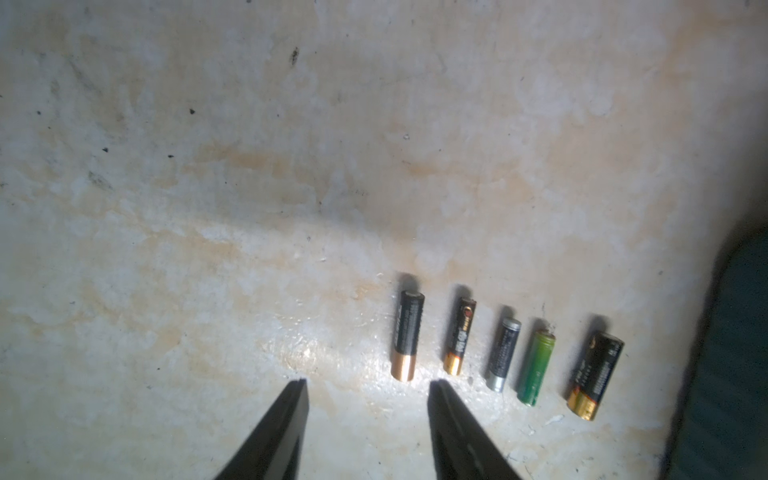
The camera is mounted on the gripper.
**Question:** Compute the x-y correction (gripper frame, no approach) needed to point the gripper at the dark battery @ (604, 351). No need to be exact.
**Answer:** 132 millimeters right and 35 millimeters down.

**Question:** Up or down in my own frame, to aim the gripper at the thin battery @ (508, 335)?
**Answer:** Down.

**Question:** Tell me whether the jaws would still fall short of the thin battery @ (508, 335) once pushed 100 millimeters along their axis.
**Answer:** No.

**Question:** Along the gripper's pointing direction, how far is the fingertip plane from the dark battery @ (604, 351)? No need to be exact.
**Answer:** 48 millimeters.

